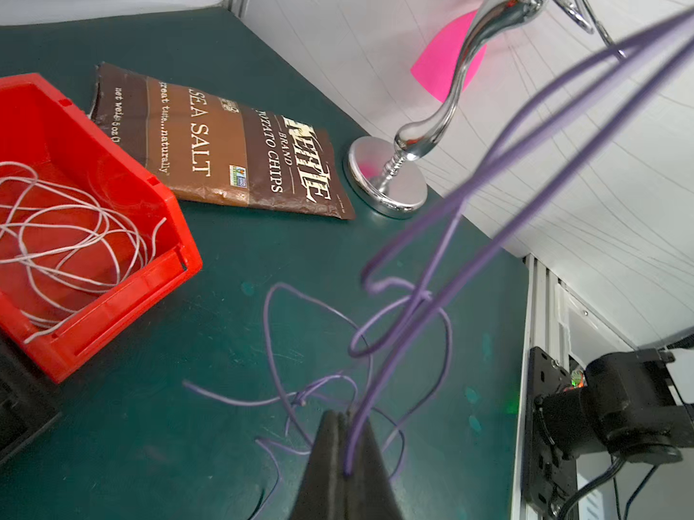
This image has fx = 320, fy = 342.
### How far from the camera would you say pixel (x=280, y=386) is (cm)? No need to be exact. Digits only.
29

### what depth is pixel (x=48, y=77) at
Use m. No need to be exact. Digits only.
0.33

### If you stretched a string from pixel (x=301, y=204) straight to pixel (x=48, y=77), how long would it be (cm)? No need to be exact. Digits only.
29

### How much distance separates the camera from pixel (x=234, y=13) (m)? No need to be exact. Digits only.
0.60

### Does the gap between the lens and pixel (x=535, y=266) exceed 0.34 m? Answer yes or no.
yes

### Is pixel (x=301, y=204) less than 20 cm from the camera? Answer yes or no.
no

